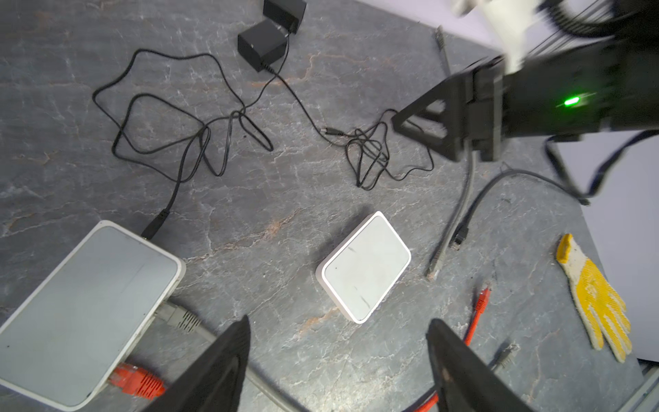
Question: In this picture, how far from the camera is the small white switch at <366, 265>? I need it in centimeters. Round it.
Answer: 26 cm

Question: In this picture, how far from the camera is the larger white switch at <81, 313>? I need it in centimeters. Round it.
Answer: 17 cm

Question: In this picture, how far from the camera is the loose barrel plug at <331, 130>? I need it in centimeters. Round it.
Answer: 31 cm

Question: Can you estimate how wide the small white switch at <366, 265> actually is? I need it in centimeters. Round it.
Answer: 8 cm

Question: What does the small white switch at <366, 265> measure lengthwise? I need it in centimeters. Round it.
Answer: 11 cm

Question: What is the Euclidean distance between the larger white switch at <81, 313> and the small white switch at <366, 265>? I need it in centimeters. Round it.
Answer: 24 cm

